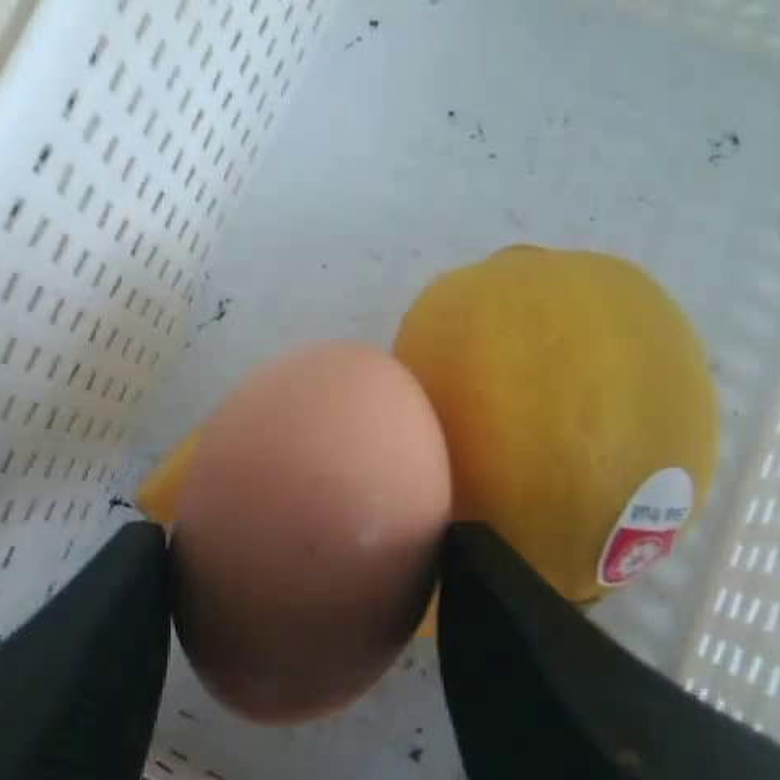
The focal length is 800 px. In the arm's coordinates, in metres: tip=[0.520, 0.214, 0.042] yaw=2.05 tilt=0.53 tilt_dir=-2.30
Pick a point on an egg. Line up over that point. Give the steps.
Egg: pixel (312, 473)
Where the gripper would land: (297, 570)
Offset right in the picture ≈ 0.005 m
Offset up in the picture ≈ 0.014 m
Picture right, in the arm's axes = (cos(yaw), sin(yaw)) = (cos(2.05), sin(2.05)) = (-0.461, 0.887)
Picture up, in the arm's axes = (-sin(yaw), cos(yaw)) = (-0.887, -0.461)
Move = offset right * picture right + offset up * picture up = 0.005 * (-0.461, 0.887) + 0.014 * (-0.887, -0.461) = (-0.015, -0.002) m
New position = tip + move = (0.520, 0.214) + (-0.015, -0.002) = (0.505, 0.212) m
Length of the move = sqrt((-0.015)^2 + (-0.002)^2) = 0.015 m
Lined up already (within 0.02 m)? 0.015 < 0.02, so yes
